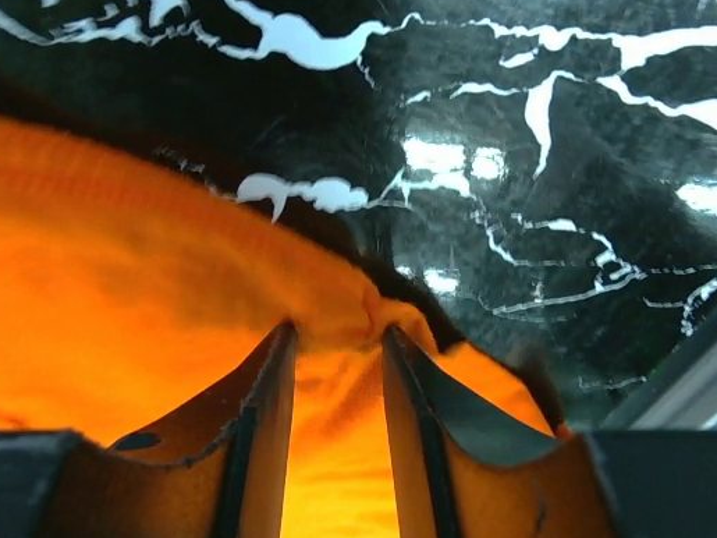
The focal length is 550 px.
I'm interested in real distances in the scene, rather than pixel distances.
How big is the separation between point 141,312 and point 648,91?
12.7 centimetres

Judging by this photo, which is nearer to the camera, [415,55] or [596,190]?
[415,55]

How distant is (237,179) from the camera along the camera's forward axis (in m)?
0.12

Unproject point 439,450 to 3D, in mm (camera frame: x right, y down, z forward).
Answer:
(11, 25, 74)

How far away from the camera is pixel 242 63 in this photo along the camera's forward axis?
0.329 ft

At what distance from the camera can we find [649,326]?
16.6 cm

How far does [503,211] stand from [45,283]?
0.362 feet

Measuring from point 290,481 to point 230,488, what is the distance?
14.6 centimetres

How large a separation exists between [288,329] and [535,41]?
86 mm

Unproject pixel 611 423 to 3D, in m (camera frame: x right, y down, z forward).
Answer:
(0.094, 0.057, 0.203)

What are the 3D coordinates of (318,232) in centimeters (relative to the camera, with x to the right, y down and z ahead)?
(-1.0, -0.9, 12.9)

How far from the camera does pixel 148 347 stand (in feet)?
0.48

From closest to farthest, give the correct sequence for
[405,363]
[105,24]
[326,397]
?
[105,24]
[405,363]
[326,397]

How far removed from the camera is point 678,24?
0.342ft

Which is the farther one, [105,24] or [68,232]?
[68,232]

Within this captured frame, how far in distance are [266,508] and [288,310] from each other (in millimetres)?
55

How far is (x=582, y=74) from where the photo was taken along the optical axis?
0.358ft

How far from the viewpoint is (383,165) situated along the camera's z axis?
11.8 centimetres

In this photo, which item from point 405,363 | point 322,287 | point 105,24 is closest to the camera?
point 105,24

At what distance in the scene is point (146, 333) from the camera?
0.14 m

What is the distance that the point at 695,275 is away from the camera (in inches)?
6.01

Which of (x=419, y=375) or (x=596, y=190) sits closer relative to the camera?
(x=419, y=375)

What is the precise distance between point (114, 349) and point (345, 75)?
0.10m
